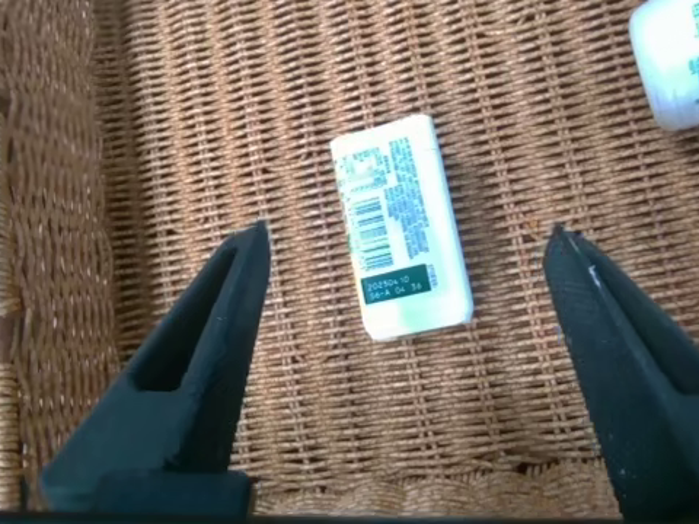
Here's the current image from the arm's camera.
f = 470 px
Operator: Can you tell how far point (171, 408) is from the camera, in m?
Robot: 0.075
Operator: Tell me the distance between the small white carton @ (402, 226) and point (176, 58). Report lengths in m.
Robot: 0.172
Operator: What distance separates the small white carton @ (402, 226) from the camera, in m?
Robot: 0.176
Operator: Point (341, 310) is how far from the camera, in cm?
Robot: 22.5
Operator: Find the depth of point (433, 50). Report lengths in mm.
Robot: 229
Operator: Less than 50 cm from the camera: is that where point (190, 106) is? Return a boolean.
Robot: true
